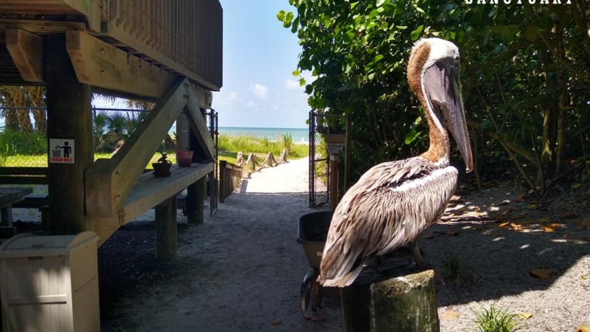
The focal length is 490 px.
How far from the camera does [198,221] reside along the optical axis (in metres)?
10.5

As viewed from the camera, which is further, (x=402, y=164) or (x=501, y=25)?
(x=501, y=25)

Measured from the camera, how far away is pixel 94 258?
15.5 feet

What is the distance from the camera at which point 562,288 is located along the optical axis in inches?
200

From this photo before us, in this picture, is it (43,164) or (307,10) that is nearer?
(307,10)

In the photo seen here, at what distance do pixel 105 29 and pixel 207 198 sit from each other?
8.82 meters

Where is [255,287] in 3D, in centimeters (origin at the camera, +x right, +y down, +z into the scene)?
(-53, 165, 662)

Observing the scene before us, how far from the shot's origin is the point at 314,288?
5426 millimetres

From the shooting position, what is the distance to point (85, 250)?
14.8ft

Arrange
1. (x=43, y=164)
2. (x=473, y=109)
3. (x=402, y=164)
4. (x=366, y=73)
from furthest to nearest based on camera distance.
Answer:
1. (x=43, y=164)
2. (x=473, y=109)
3. (x=366, y=73)
4. (x=402, y=164)

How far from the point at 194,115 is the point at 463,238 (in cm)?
488

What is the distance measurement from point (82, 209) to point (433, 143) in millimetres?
3335

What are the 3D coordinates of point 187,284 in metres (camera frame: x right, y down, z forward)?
(-1.49, 1.64, 6.77)

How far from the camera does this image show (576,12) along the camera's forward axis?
19.1 feet

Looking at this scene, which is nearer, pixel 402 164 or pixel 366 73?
pixel 402 164

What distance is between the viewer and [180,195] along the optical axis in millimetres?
10836

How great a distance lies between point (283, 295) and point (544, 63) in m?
5.40

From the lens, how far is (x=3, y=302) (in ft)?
13.6

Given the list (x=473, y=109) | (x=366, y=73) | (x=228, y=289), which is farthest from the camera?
(x=473, y=109)

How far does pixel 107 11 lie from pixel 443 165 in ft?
10.7

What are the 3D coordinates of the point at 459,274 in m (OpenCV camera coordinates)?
(1.88, 1.24, 5.59)

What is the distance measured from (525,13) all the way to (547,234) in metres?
2.85

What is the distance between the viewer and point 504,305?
498 centimetres
